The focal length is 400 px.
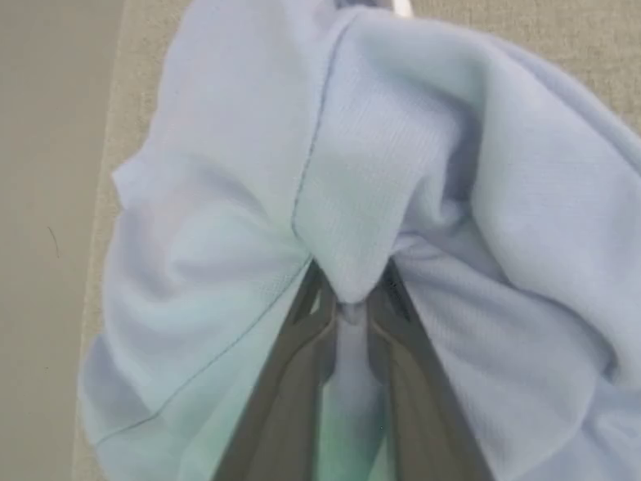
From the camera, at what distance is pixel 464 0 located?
0.164m

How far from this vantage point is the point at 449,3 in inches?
6.51

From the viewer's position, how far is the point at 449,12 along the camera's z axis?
0.537 feet

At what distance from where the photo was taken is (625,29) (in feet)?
0.472

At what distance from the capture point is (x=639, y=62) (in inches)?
5.52
